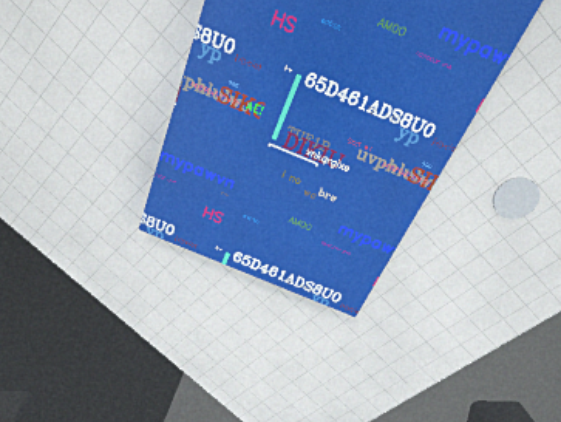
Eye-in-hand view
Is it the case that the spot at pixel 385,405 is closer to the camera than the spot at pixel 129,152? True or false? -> false
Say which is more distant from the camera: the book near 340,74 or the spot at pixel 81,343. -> spot at pixel 81,343
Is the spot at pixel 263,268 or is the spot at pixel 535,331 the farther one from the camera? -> spot at pixel 535,331
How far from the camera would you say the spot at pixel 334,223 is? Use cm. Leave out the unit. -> 29.0
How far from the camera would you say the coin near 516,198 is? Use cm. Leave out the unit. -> 29.0
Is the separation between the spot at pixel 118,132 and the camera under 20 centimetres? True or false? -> false
